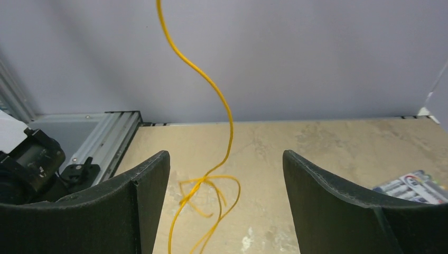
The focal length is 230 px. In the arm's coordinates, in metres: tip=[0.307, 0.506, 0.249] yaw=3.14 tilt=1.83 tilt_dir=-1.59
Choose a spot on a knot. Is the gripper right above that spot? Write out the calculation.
Knot: at (203, 180)
Going straight down, the gripper lands: below the picture
Gap right in the picture: about -0.057 m
Gap up in the picture: about 0.181 m
Picture right, in the arm's axes = (cos(yaw), sin(yaw)) = (cos(3.14), sin(3.14)) = (-1.000, 0.002)
Picture up, in the arm's axes = (-sin(yaw), cos(yaw)) = (-0.002, -1.000)
Move = gap right * picture right + gap up * picture up = -0.057 * (-1.000, 0.002) + 0.181 * (-0.002, -1.000) = (0.057, -0.181) m
Target = tip + move = (0.307, 0.506) + (0.057, -0.181) = (0.364, 0.325) m
Distance to move = sqrt(0.057^2 + (-0.181)^2) = 0.190 m
Lined up (within 0.02 m)? 0.190 >= 0.02, so no
